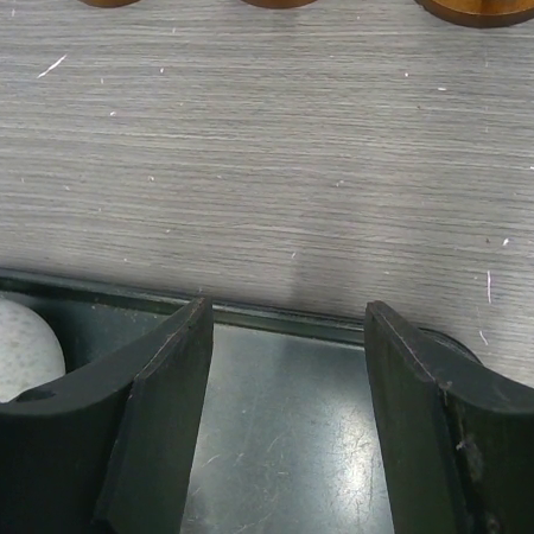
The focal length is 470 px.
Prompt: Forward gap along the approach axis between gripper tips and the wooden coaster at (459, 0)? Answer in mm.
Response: 181

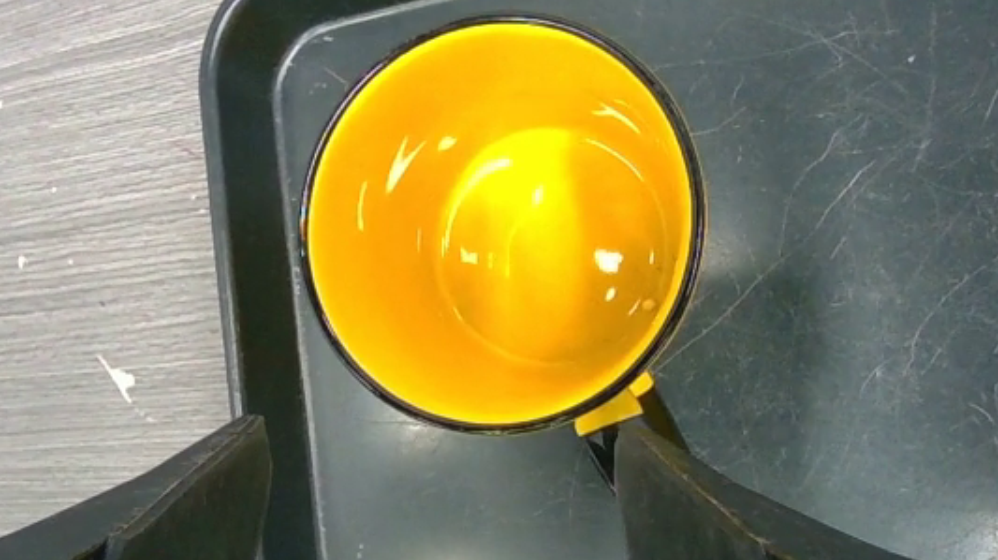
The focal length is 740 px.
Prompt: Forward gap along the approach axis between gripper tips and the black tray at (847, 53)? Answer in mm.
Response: 114

